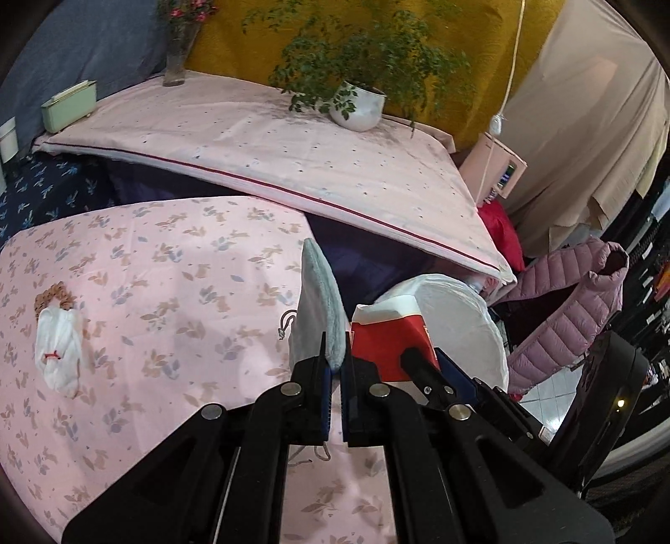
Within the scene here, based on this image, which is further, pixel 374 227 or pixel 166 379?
pixel 374 227

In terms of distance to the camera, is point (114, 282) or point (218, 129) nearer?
point (114, 282)

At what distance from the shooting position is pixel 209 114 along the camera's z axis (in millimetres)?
524

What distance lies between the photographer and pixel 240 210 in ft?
1.290

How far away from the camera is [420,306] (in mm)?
442

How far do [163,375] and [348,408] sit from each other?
23.7 cm

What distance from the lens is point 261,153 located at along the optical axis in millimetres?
445

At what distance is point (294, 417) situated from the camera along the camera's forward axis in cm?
7.1

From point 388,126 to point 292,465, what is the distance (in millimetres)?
994

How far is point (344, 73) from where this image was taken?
0.605m

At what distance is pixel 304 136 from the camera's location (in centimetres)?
56.0

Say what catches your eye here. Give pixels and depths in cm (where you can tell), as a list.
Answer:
- brown scrunchie (52, 291)
- grey drawstring pouch (318, 314)
- white plastic bag (57, 352)
- pink leaf-print desk (168, 268): 28.6 cm

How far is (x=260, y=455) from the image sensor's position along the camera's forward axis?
0.165 feet

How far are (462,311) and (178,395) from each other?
444mm

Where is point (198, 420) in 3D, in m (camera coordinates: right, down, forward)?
(-0.042, 0.045, 0.060)

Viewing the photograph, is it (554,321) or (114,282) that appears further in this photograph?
(554,321)

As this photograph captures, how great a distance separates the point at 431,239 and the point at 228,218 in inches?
14.03

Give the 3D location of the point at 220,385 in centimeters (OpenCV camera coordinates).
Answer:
(-11.9, 11.7, 22.8)
